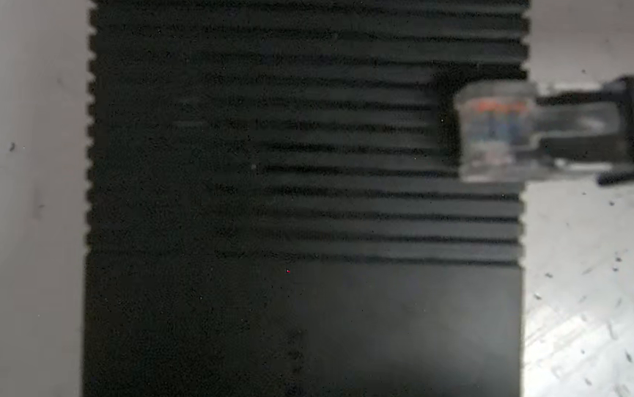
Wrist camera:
Query: how far between the plug near column 498, row 129 and the black ribbed switch near column 300, row 107
[centimetres] Digits only.
Result: 2.7
Query: how far between the spot at pixel column 567, row 393 and the spot at pixel column 461, row 166
[centimetres] Digits only.
Result: 10.0
Query: how far between the spot at pixel column 209, row 28 and the spot at pixel column 456, row 337
[centimetres] Digits only.
Result: 5.6
Query: how far between the spot at pixel column 50, row 210 and the spot at pixel column 32, row 393
[centimetres] Digits only.
Result: 4.2
Query: How far back from the lens is the black ribbed switch near column 300, row 107 in centimetres? Digits only.
Result: 7.2
Query: is the spot at pixel column 567, row 393 more distant from the lens than the plug near column 498, row 129
Answer yes or no.
Result: yes
Query: Tell me the distance from the viewpoint to the spot at pixel column 50, row 210. [centimetres] Digits only.
Result: 12.3
